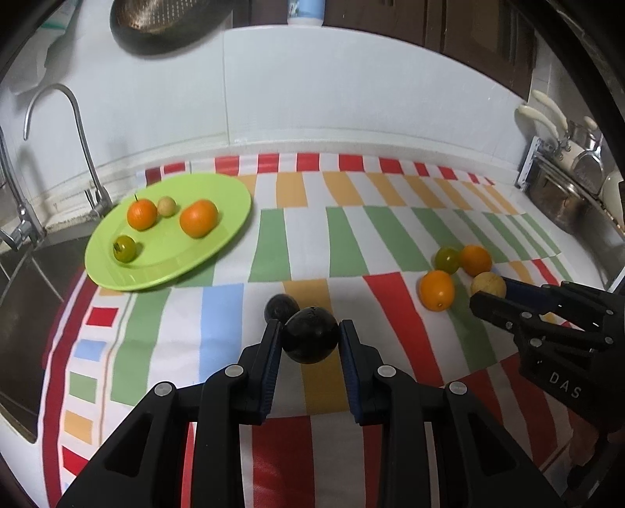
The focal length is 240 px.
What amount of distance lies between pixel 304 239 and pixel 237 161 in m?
0.215

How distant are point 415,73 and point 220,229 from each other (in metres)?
0.410

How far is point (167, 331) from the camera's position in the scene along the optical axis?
15.9 centimetres

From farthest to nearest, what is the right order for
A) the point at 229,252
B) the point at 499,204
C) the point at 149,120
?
the point at 499,204, the point at 149,120, the point at 229,252

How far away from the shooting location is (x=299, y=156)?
1.211 feet

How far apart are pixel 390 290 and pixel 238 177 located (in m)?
0.282

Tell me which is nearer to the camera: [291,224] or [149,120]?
[291,224]

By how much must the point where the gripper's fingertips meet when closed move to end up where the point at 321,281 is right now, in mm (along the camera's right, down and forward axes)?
(10, -21, 73)

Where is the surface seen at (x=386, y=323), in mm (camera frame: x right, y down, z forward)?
(59, 45, 175)

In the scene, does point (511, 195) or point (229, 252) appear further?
point (511, 195)

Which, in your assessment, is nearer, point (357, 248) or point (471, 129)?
point (357, 248)

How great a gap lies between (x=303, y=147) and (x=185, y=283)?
29.1cm

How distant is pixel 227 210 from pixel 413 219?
0.740 feet

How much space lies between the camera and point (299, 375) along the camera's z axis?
0.477 ft

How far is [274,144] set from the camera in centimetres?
35.6

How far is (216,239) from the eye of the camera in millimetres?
214

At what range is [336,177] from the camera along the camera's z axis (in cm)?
35.0

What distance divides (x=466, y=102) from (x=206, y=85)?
1.589ft

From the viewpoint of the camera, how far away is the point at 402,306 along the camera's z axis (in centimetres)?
18.6

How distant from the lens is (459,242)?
252 mm

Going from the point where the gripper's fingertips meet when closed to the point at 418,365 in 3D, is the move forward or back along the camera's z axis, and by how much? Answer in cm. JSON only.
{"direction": "forward", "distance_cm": 1.9}

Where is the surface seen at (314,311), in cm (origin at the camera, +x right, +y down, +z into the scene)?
(0.2, 2.2, 11.6)

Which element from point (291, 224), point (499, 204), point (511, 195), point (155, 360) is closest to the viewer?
point (155, 360)

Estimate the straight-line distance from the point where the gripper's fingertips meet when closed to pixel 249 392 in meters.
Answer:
0.063

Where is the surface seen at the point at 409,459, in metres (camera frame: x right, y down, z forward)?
(0.024, 0.047, 0.040)

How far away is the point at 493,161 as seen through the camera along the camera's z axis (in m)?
0.419

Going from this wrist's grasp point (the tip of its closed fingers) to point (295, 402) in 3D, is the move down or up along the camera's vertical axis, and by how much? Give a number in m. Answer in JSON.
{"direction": "down", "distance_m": 0.050}
